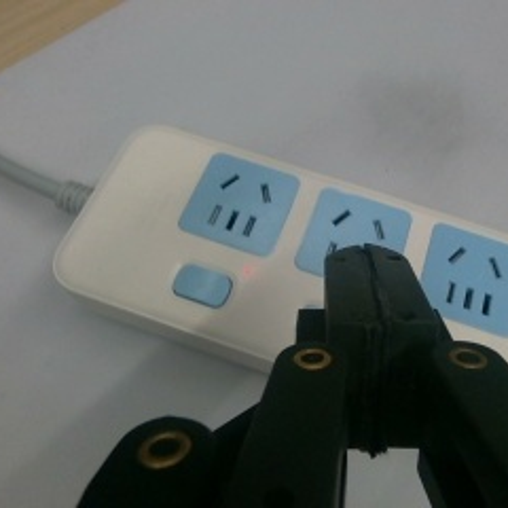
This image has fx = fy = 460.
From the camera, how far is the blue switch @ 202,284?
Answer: 148 millimetres.
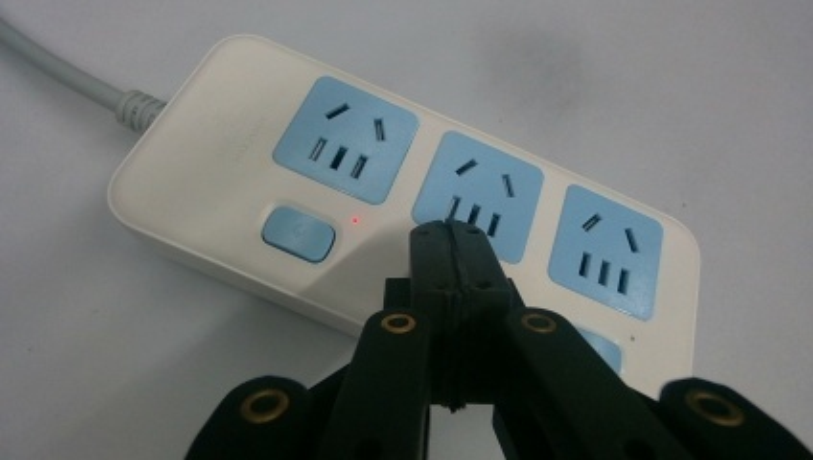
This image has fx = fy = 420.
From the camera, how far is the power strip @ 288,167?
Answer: 115 millimetres.
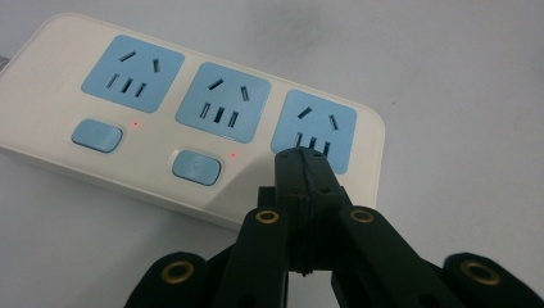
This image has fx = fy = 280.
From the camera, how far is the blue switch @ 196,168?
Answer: 110 millimetres.
